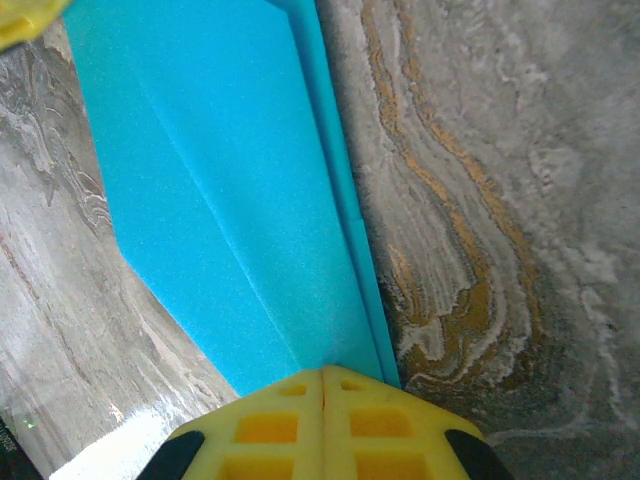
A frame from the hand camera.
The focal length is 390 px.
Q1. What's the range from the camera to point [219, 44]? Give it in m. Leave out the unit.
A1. 0.085

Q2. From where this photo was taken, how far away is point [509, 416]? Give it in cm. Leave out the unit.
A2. 7.0

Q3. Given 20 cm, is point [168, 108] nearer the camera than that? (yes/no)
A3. Yes

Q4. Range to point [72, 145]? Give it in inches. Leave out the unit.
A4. 5.5

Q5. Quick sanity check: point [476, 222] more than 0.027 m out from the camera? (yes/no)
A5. Yes

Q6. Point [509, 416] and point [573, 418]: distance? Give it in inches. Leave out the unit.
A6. 0.4

